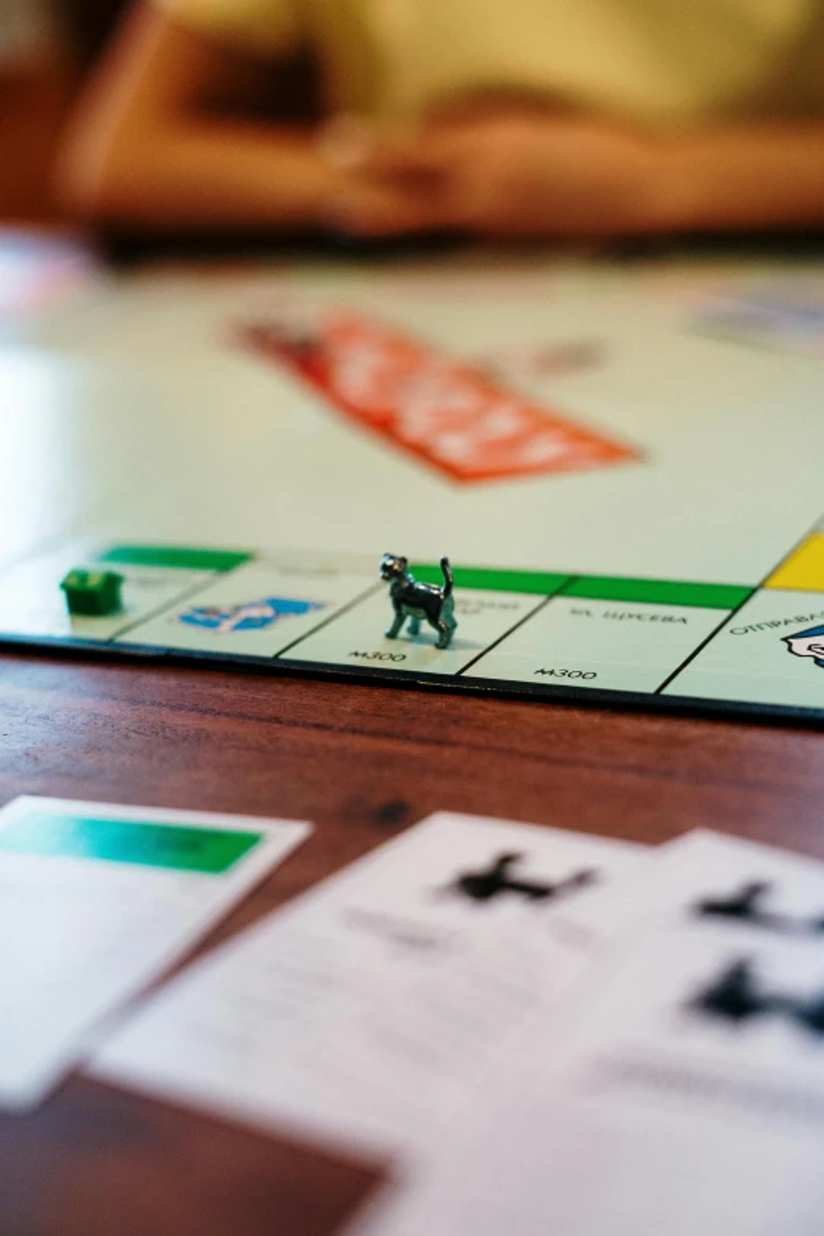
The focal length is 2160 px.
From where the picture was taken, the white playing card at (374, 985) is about 32 cm away.
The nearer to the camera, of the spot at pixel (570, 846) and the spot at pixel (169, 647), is the spot at pixel (570, 846).
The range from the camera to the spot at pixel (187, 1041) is 31 cm.
